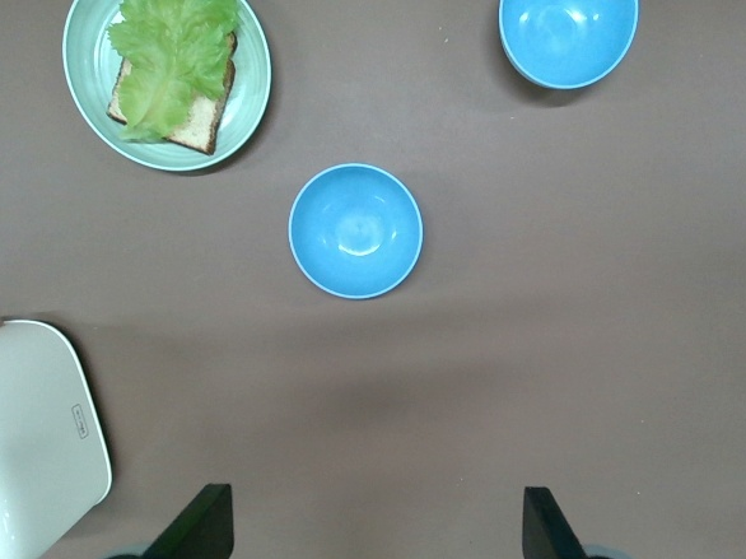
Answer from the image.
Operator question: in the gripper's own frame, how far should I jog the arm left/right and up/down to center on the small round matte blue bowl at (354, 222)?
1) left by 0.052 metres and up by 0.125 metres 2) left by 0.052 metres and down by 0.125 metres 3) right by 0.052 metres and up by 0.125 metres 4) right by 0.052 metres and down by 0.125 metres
1

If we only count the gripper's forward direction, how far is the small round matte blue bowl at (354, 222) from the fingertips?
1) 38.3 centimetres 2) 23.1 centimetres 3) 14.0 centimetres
1

